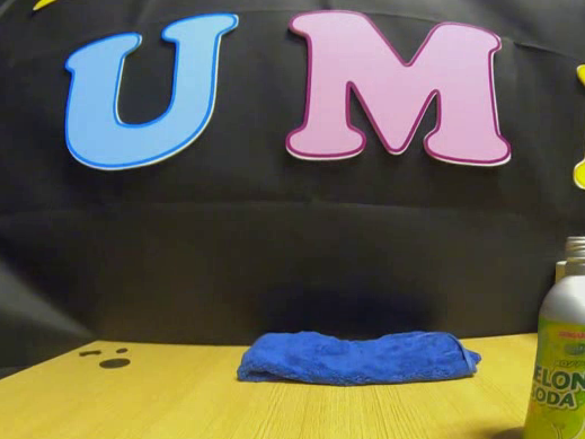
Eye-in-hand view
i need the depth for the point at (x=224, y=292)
approximately 22.3 in
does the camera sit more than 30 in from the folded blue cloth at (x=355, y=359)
nope
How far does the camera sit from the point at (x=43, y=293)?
approximately 23.4 in
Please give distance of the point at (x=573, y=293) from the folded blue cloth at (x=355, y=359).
approximately 12.9 in
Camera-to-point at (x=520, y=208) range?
approximately 19.8 in
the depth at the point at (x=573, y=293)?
approximately 6.5 in
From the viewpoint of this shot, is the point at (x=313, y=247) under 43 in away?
yep
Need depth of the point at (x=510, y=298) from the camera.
approximately 20.5 in
